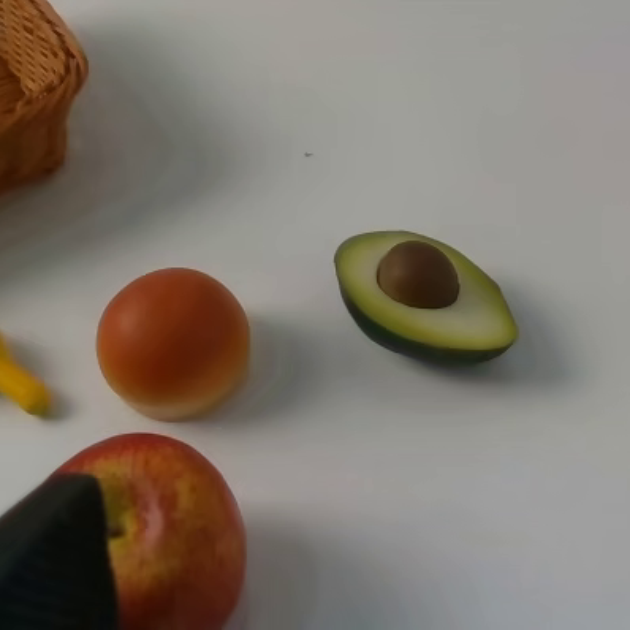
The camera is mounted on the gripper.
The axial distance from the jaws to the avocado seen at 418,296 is 28.4 cm.
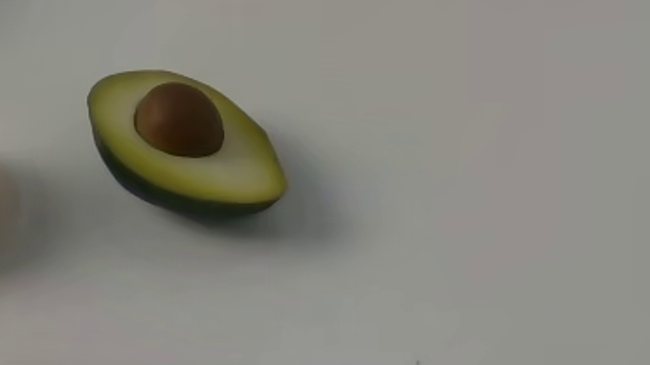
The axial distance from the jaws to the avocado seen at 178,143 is 28.3 cm.
